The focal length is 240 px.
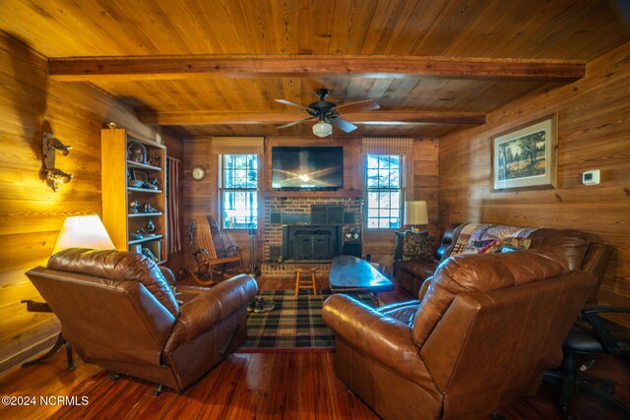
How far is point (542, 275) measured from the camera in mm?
1080

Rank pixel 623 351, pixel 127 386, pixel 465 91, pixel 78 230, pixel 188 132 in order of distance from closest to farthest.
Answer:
1. pixel 623 351
2. pixel 127 386
3. pixel 78 230
4. pixel 465 91
5. pixel 188 132

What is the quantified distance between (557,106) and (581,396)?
100 inches

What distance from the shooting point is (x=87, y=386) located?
5.28 ft

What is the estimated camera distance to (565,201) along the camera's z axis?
234 cm

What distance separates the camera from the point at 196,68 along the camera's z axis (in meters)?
2.04

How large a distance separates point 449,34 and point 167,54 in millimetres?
2280

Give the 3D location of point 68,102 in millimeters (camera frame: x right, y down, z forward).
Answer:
(-2391, -1040, 2289)

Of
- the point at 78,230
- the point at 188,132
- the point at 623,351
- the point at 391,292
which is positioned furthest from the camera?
the point at 188,132

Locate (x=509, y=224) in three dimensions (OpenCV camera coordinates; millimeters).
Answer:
(2456, 187, 2982)

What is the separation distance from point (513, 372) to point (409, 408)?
0.52 m

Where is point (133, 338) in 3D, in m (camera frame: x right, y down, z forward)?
(-1.04, 0.74, 1.35)

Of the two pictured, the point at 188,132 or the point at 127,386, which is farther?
the point at 188,132

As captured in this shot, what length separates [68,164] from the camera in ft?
7.52

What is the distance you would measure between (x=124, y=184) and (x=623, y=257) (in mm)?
4713

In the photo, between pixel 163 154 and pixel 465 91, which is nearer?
pixel 465 91

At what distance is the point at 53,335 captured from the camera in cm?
213

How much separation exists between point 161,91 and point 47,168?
1.32m

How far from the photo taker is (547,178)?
2.49 metres

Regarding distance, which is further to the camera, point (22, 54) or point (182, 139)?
point (182, 139)

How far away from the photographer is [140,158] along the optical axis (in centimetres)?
300

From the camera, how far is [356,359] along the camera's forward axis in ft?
4.62

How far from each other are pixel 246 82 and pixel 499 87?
107 inches
